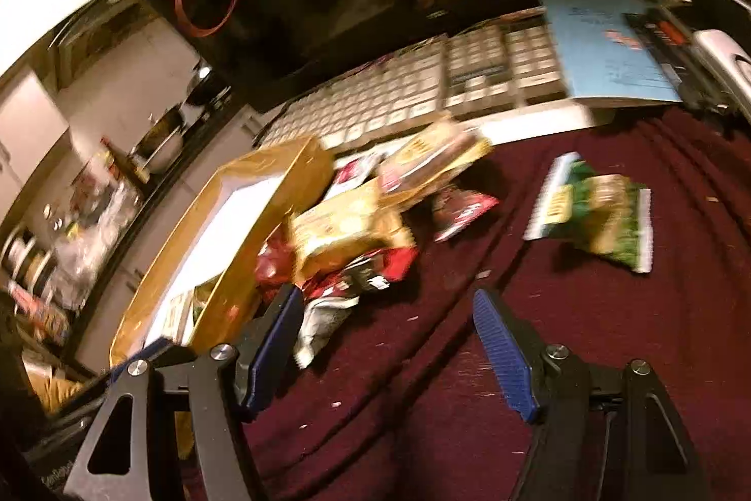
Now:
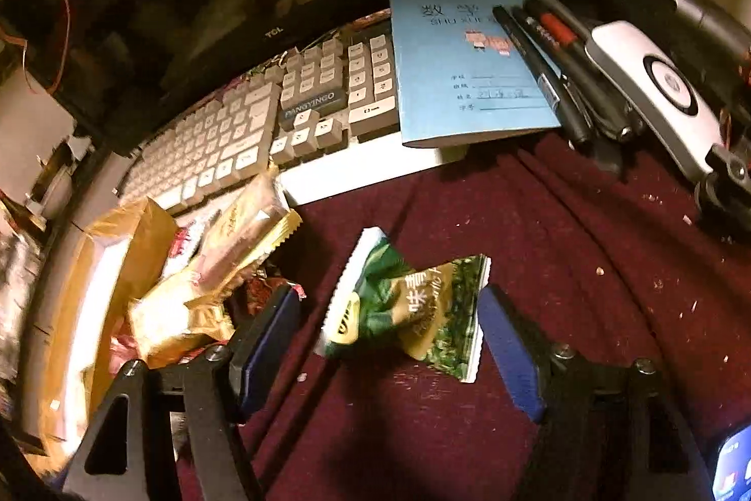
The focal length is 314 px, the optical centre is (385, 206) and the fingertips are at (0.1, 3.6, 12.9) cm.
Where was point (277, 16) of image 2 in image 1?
[421, 6]
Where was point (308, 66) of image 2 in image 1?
[473, 45]
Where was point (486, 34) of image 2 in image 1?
[621, 33]
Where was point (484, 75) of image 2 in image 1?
[624, 61]
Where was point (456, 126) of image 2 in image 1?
[611, 93]
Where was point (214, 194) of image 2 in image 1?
[380, 139]
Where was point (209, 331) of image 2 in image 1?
[385, 237]
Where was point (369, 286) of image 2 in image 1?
[577, 180]
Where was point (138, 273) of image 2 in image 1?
[292, 199]
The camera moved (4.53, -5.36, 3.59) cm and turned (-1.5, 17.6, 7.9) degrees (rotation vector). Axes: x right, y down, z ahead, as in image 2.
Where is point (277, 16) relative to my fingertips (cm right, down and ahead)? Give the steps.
In image 1: (421, 6)
Lens distortion: too large to triangulate
Estimated depth: about 24.4 cm
Right of the camera: about -10.3 cm
Down from the camera: about -18.0 cm
Offset = (right, down, depth) - fingertips = (-10.3, -18.0, 24.4) - (0.1, 3.6, 12.9) = (-10.4, -21.6, 11.5) cm
Would closing now pinch that exact spot? no
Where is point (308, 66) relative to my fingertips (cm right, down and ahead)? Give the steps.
In image 1: (473, 45)
Lens distortion: too large to triangulate
Estimated depth: about 24.3 cm
Right of the camera: about -6.6 cm
Down from the camera: about -11.9 cm
Offset = (right, down, depth) - fingertips = (-6.6, -11.9, 24.3) - (0.1, 3.6, 12.9) = (-6.7, -15.5, 11.4) cm
Would closing now pinch that exact spot? no
